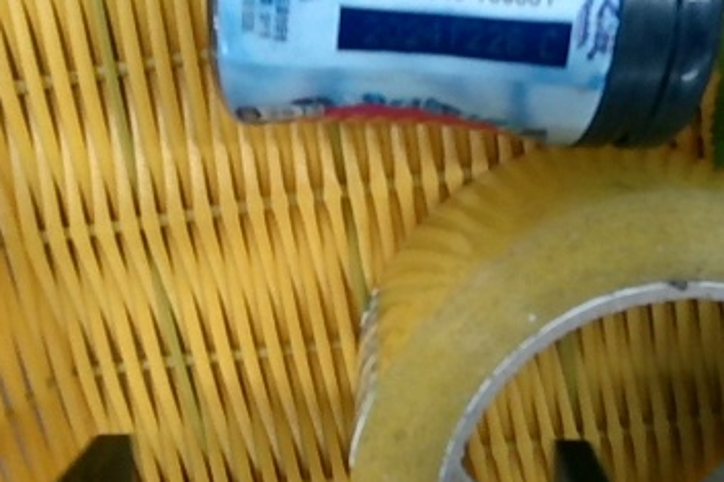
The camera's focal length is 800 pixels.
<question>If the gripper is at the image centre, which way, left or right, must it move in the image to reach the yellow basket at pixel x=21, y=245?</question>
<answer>left</answer>
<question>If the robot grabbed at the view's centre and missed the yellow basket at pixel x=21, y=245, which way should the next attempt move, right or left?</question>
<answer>left</answer>
